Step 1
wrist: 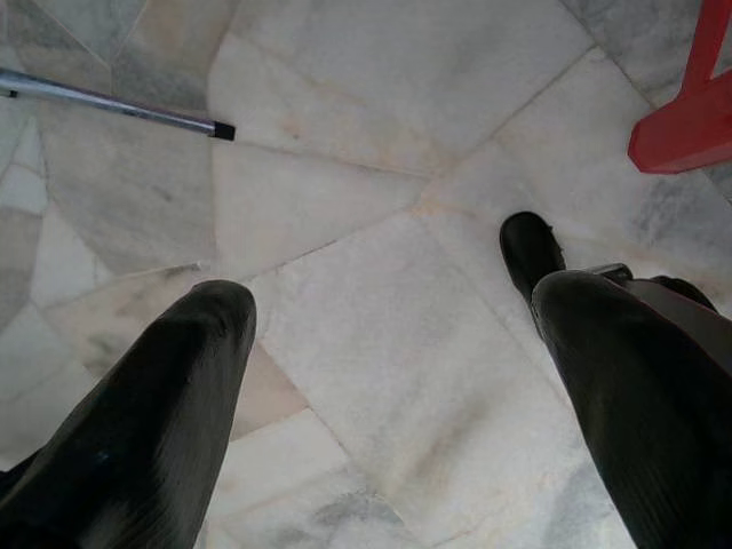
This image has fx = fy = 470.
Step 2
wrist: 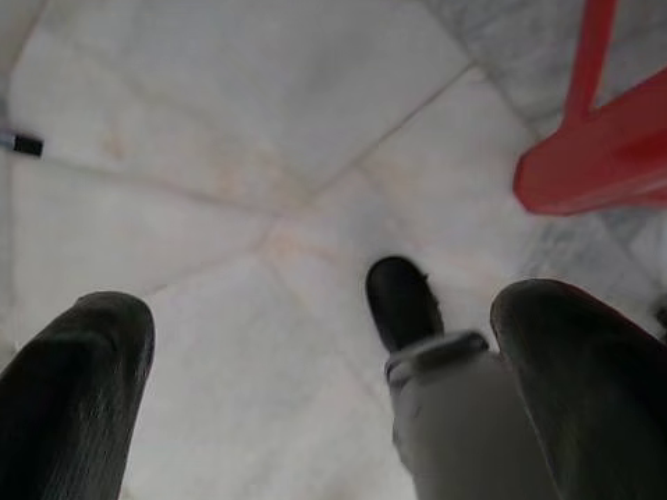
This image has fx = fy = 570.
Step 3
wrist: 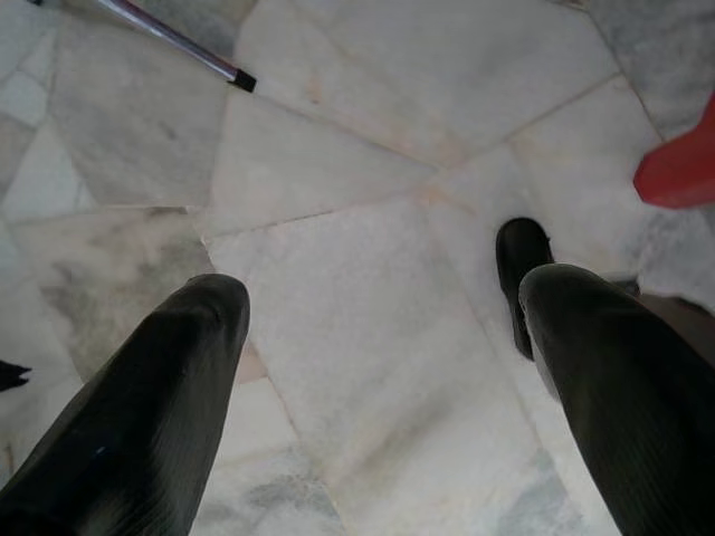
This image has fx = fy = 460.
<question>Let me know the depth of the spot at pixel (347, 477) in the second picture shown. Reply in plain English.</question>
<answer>I'd say 0.638 m.</answer>
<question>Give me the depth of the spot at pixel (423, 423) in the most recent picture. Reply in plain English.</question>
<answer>I'd estimate 0.644 m.</answer>
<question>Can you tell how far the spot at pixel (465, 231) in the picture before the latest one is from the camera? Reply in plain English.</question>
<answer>0.633 m.</answer>
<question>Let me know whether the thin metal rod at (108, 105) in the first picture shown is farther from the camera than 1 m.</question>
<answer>no</answer>
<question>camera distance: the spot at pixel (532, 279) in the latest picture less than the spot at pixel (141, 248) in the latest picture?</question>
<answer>yes</answer>
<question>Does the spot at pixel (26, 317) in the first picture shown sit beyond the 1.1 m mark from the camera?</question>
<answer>no</answer>
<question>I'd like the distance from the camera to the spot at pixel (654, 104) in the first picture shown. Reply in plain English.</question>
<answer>Its depth is about 0.575 m.</answer>
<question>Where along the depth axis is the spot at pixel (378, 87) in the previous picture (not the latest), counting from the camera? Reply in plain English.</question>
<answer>Looks like 0.633 m.</answer>
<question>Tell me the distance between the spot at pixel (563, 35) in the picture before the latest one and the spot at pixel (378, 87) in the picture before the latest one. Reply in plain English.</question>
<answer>~0.200 m</answer>
